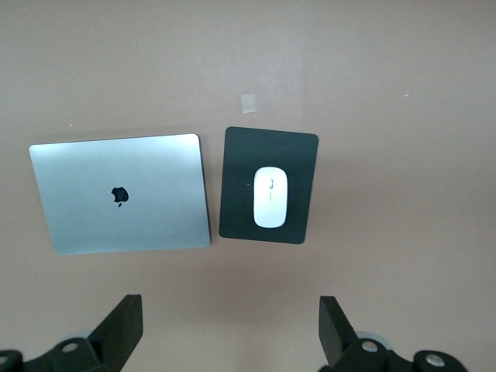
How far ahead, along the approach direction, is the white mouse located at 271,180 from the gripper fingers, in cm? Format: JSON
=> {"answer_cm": 36.2}
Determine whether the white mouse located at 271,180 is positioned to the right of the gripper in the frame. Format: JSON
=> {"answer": true}
